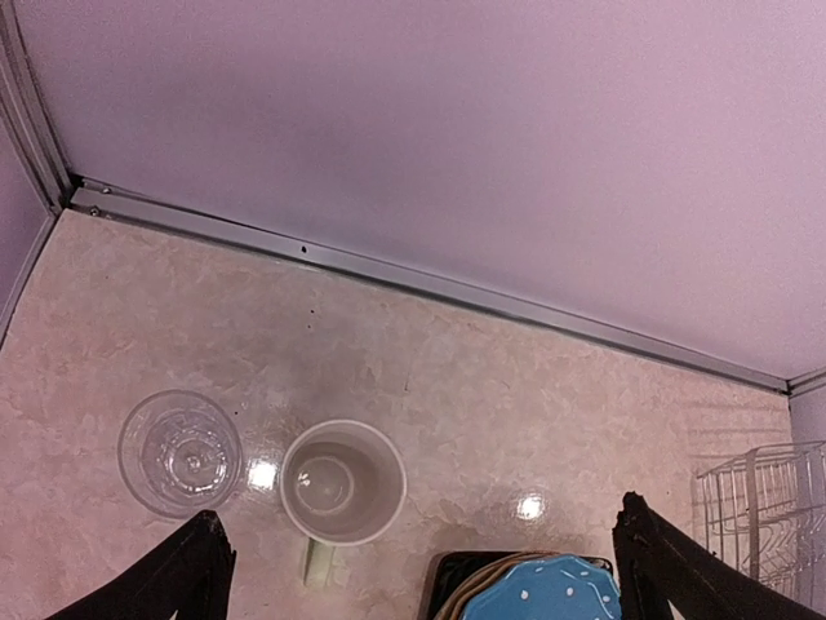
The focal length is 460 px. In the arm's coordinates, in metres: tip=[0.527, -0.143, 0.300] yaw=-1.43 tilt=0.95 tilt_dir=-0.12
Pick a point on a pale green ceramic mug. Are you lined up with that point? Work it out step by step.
Pale green ceramic mug: pixel (342, 483)
Where the gripper would land if it went straight down: (304, 520)
Error right in the image: about 0.032 m
Error up in the image: about 0.033 m
Image right, in the arm's axes = (cos(yaw), sin(yaw)) = (cos(-1.43), sin(-1.43)) = (0.140, -0.990)
Image up, in the arm's axes = (-sin(yaw), cos(yaw)) = (0.990, 0.140)
Move = error right * image right + error up * image up = 0.032 * (0.140, -0.990) + 0.033 * (0.990, 0.140) = (0.037, -0.027) m
Goal = tip + move = (0.527, -0.143) + (0.037, -0.027) = (0.564, -0.170) m
Length of the move = sqrt(0.037^2 + (-0.027)^2) = 0.046 m
Lined up (within 0.02 m)? 0.046 >= 0.02, so no
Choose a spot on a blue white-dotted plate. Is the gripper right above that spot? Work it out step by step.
Blue white-dotted plate: pixel (563, 587)
Where the gripper would land if it went straight down: (304, 520)
Error right in the image: about 0.212 m
Error up in the image: about -0.068 m
Image right, in the arm's axes = (cos(yaw), sin(yaw)) = (cos(-1.43), sin(-1.43)) = (0.140, -0.990)
Image up, in the arm's axes = (-sin(yaw), cos(yaw)) = (0.990, 0.140)
Move = error right * image right + error up * image up = 0.212 * (0.140, -0.990) + (-0.068) * (0.990, 0.140) = (-0.038, -0.219) m
Goal = tip + move = (0.527, -0.143) + (-0.038, -0.219) = (0.489, -0.362) m
Length of the move = sqrt((-0.038)^2 + (-0.219)^2) = 0.222 m
Lined up (within 0.02 m)? 0.222 >= 0.02, so no
